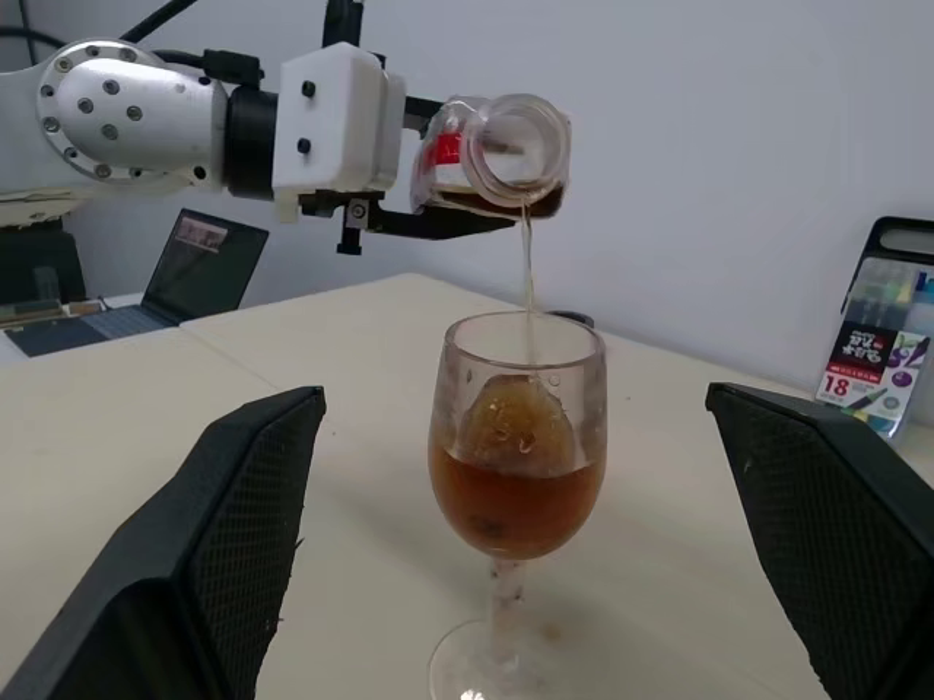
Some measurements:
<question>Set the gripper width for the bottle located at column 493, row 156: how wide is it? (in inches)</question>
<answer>Around 1.7 in.</answer>
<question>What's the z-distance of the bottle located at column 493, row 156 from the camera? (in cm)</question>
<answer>Around 20.6 cm.</answer>
